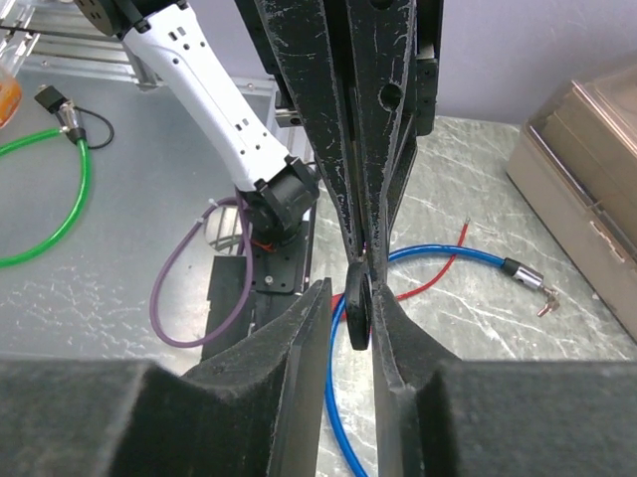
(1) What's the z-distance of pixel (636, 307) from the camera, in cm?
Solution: Approx. 54.4 centimeters.
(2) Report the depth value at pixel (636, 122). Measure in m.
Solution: Approx. 0.493 meters.
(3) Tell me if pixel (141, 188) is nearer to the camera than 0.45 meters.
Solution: No.
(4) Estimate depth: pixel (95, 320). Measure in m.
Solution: Approx. 0.582 meters.
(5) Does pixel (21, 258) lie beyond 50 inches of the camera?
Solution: No.
